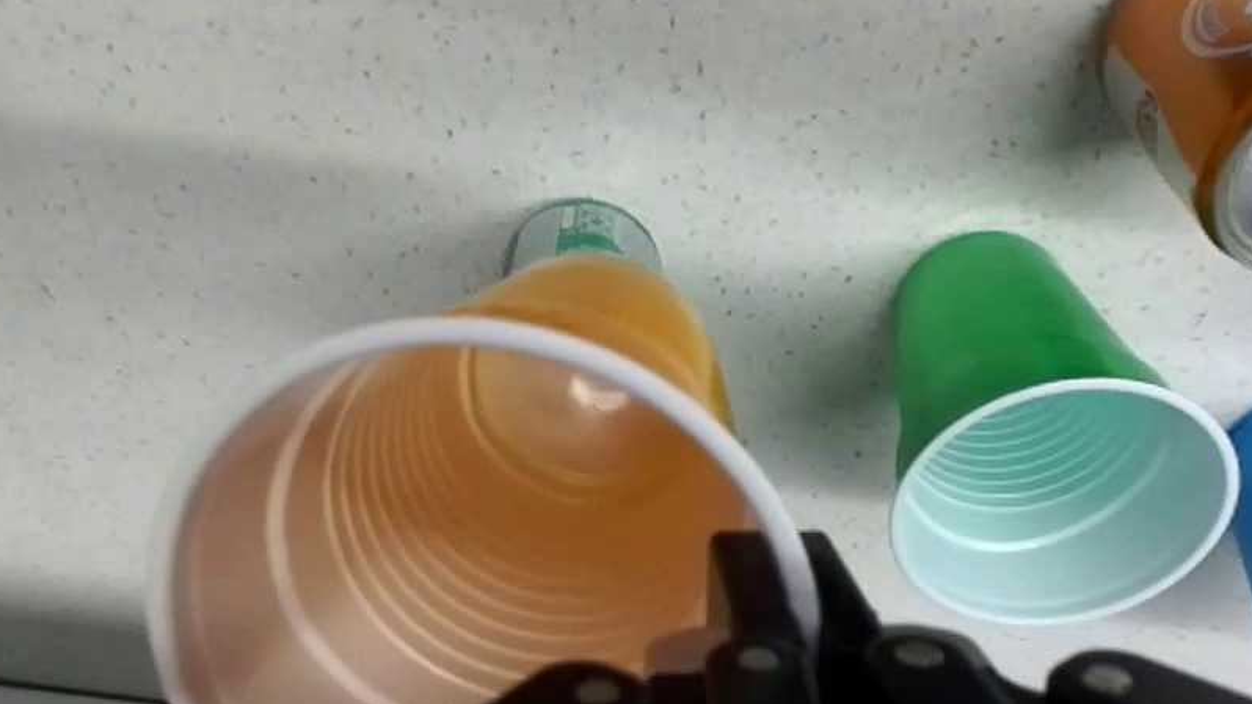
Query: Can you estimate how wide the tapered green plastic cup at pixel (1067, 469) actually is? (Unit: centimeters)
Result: 11.4 cm
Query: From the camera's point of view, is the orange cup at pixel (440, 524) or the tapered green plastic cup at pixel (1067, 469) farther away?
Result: the tapered green plastic cup
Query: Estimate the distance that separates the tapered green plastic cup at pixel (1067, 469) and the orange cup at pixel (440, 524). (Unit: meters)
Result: 0.235 m
